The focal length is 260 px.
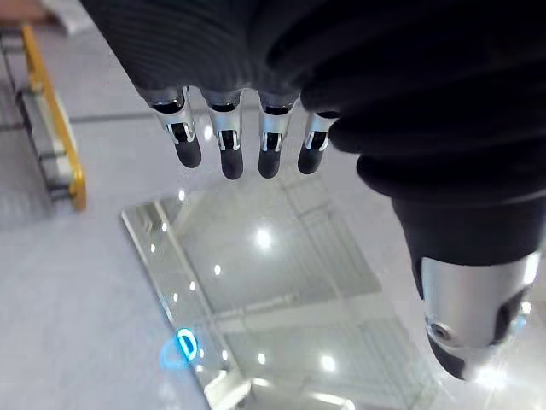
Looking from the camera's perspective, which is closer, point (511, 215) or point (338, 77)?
point (338, 77)

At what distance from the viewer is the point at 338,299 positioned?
0.72m

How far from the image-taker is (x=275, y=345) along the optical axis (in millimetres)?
524

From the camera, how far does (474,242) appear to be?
0.12 m

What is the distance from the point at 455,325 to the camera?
0.514 feet

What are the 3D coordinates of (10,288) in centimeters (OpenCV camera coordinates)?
(-35.4, 9.8, 33.5)

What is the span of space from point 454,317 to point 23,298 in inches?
19.00

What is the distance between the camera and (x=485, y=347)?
0.528 feet

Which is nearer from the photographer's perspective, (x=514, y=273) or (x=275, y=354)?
(x=514, y=273)

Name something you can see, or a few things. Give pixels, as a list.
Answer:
- mirror [281, 307]

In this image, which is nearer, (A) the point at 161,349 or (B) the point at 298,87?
(B) the point at 298,87

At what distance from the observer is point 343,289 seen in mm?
752

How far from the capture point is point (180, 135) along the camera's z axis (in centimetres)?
14.7

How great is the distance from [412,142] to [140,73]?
8.7 cm

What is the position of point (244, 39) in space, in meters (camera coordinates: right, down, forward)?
(-0.009, -0.043, 0.064)

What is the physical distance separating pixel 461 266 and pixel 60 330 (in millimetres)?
462

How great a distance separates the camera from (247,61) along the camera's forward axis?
7.4 cm
